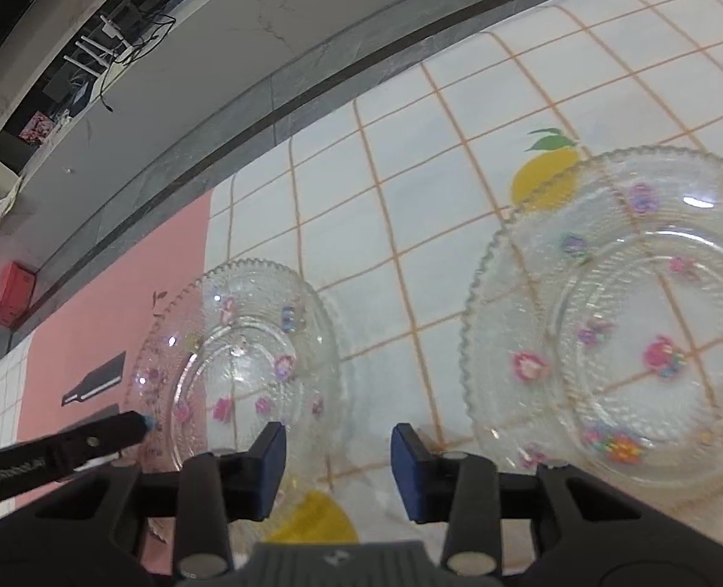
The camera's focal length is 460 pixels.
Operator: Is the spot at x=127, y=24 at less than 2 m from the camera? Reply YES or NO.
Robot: YES
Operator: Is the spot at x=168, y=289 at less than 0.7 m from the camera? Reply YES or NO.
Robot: YES
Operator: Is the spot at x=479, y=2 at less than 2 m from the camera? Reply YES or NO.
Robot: YES
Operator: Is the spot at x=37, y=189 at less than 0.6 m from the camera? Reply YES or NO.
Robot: NO
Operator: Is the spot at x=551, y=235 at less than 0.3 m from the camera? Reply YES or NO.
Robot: YES
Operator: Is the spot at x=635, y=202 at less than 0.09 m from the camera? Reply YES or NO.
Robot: NO
